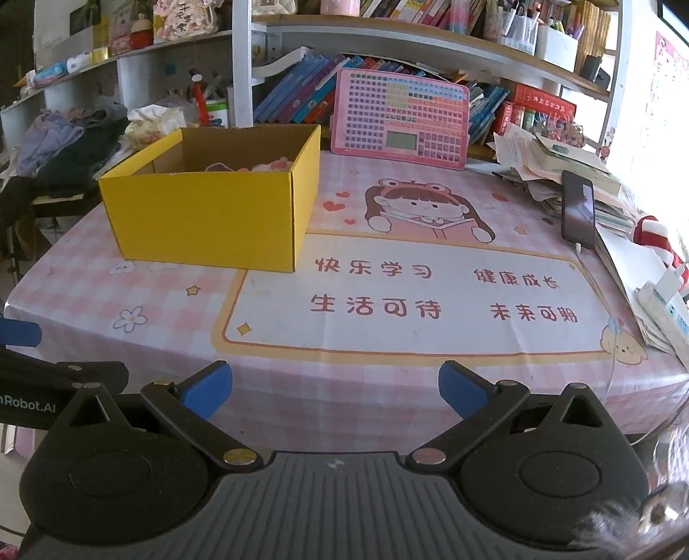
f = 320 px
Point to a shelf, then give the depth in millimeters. [430, 34], 535 millimeters
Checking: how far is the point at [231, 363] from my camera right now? 264 millimeters.
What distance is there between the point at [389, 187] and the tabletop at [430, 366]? 382 millimeters.
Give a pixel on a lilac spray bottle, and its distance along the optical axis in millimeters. Lilac spray bottle not visible.
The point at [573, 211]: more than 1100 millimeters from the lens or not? No.
